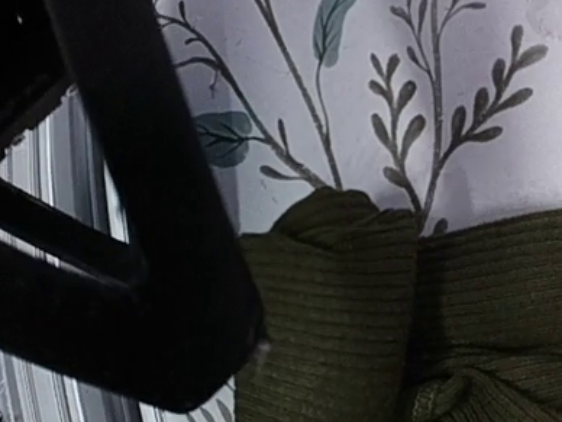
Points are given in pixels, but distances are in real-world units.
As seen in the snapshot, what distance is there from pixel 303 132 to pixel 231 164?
2.2 cm

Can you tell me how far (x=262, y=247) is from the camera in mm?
84

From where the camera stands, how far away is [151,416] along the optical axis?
0.539 feet

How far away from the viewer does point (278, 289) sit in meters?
0.080

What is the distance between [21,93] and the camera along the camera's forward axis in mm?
106

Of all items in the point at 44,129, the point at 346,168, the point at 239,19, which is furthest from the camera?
the point at 44,129

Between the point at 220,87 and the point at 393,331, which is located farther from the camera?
the point at 220,87

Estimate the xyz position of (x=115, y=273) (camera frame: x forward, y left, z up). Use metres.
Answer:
(0.110, 0.039, -0.014)

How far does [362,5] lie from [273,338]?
7.5cm

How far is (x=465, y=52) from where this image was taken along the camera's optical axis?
90 millimetres

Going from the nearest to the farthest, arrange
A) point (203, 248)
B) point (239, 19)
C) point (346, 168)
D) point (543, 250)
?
point (203, 248), point (543, 250), point (346, 168), point (239, 19)

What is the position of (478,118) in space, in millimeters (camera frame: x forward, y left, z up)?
(87, -37, 18)

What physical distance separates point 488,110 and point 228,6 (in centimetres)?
7.9

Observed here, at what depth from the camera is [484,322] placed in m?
0.077

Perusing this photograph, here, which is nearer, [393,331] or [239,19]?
[393,331]

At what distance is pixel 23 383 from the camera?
0.189m

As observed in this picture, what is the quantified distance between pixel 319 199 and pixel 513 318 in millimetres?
39

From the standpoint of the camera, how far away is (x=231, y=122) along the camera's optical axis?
0.125m

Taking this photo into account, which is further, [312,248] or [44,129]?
[44,129]

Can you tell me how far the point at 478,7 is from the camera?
8.8 cm

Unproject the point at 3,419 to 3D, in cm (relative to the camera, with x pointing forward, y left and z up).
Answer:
(20.1, 13.7, -10.0)

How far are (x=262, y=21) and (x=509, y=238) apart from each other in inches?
3.22

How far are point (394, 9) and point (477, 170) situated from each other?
0.131 feet
